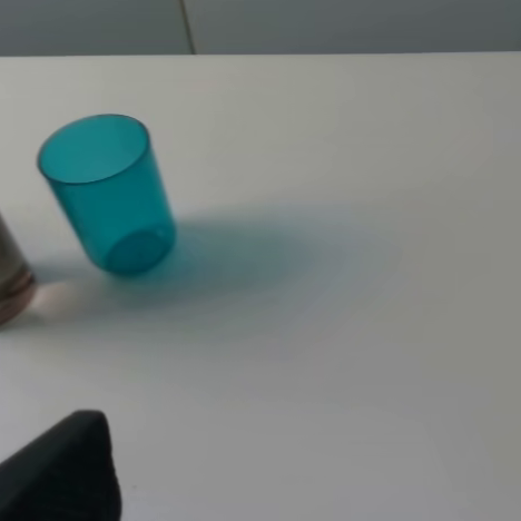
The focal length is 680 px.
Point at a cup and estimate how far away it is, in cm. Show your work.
Pixel: (97, 164)
Opposite edges: (77, 120), (156, 263)
Size in pixels = √((156 − 77)² + (263 − 120)²) = 163 px
Actual size ≈ 10.5 cm
Depth = focal length × actual size ÷ size in pixels = 680 × 10.5 ÷ 163 = 43.8 cm
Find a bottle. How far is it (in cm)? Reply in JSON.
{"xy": [15, 284], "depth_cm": 42.9}
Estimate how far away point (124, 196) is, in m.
0.418
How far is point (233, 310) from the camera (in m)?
0.440
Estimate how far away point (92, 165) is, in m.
0.456
